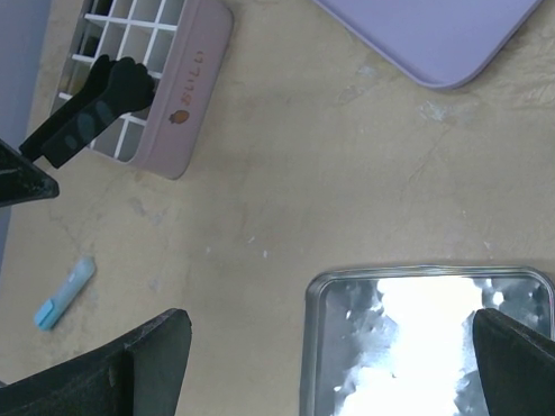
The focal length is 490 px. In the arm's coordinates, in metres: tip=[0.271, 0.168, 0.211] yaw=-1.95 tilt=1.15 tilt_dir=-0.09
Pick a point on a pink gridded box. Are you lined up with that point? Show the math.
Pink gridded box: pixel (163, 28)
Spot straight below the gripper: (504, 333)
Gap right in the picture: about -0.278 m
Gap up in the picture: about 0.289 m
Picture right, in the arm's axes = (cos(yaw), sin(yaw)) = (cos(-1.95), sin(-1.95)) = (-0.370, -0.929)
Picture up, in the arm's axes = (-sin(yaw), cos(yaw)) = (0.929, -0.370)
Move = gap right * picture right + gap up * picture up = -0.278 * (-0.370, -0.929) + 0.289 * (0.929, -0.370) = (0.371, 0.151) m
New position = tip + move = (0.271, 0.168) + (0.371, 0.151) = (0.642, 0.319) m
Length of the move = sqrt(0.371^2 + 0.151^2) = 0.401 m
Lined up (within 0.02 m)? 0.401 >= 0.02, so no
